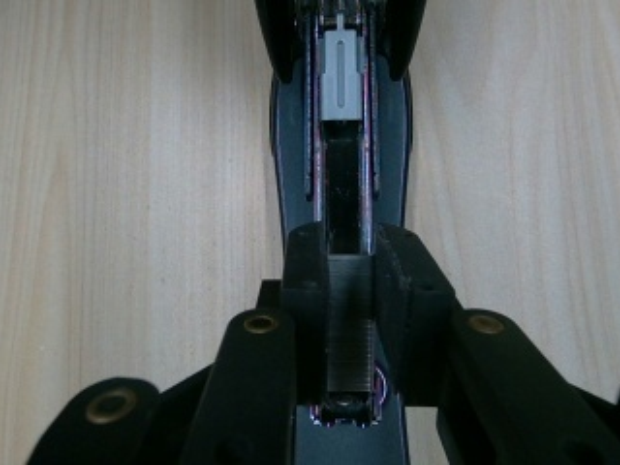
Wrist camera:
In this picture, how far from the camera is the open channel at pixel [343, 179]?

The depth is 12.2cm.

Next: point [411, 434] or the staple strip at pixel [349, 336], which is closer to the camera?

The staple strip at pixel [349, 336], it seems.

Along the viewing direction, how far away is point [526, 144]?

16.2cm or so.

